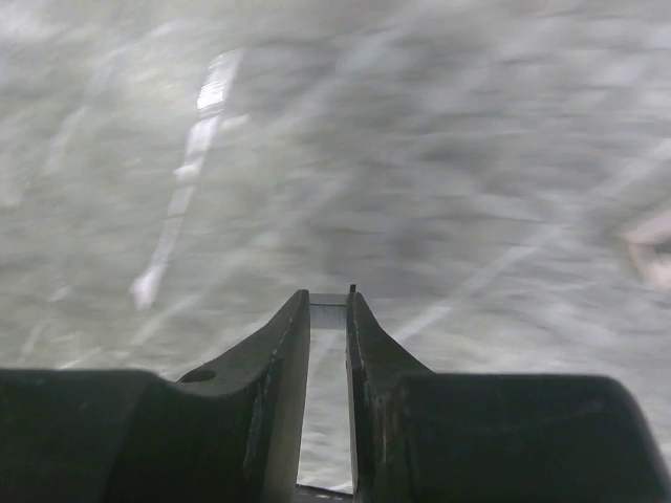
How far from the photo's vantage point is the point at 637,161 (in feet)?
0.521

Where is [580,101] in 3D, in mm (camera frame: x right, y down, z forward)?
(84, -52, 144)

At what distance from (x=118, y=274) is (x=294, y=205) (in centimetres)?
7.6

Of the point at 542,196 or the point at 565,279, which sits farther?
the point at 565,279

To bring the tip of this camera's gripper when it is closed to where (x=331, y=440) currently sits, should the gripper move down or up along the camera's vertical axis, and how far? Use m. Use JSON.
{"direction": "down", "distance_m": 0.090}

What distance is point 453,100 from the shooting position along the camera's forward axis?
0.458 feet

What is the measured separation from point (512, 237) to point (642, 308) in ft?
0.297

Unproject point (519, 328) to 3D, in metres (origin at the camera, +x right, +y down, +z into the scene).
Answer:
(0.086, 0.039, 0.201)

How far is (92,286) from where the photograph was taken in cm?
16.5

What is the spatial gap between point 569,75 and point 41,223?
19.4cm

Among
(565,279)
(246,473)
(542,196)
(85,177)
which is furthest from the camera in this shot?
(565,279)

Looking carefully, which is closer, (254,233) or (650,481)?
(650,481)

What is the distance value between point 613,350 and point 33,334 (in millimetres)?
280

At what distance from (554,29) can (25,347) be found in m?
0.239

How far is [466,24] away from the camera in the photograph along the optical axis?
12.8cm

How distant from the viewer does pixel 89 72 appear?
0.124 m

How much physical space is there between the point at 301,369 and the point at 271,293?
7.0 cm

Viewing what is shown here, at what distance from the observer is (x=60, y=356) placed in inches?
7.17

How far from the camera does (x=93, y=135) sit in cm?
13.4

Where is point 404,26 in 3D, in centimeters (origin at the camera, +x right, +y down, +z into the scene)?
(1.9, -6.9, 12.6)

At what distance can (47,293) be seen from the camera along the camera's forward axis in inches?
6.47

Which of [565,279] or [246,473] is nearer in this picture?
[246,473]

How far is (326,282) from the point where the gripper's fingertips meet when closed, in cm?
2.6

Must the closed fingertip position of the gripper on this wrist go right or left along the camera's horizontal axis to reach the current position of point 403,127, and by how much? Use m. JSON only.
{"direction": "right", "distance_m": 0.026}

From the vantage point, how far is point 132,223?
15.2 centimetres

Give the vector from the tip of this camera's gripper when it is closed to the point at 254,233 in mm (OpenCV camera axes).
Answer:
(-29, -25, 9)

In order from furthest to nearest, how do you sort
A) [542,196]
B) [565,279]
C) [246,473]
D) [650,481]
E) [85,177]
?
[565,279], [542,196], [85,177], [246,473], [650,481]
